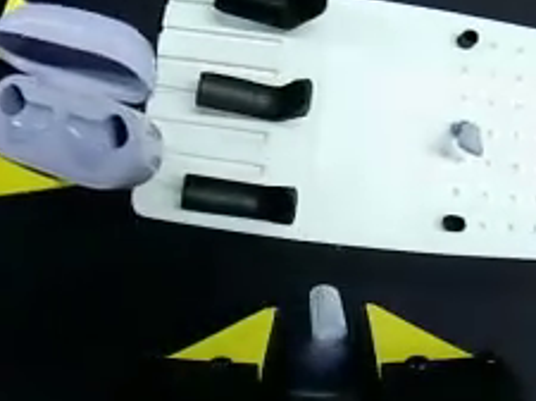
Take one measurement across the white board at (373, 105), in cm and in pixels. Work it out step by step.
Actual size ≈ 15.6 cm
Edges: (354, 245), (387, 4)
Size in the image = √((387 − 354)² + (245 − 4)²) = 243 px
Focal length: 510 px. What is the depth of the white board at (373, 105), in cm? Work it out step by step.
Distance = focal length × actual size / size in the image = 510 × 15.6 / 243 = 32.7 cm
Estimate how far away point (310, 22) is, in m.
0.317
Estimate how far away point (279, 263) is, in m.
0.297
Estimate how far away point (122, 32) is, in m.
0.109
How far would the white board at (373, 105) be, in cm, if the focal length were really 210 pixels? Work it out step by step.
Distance = focal length × actual size / size in the image = 210 × 15.6 / 243 = 13.5 cm
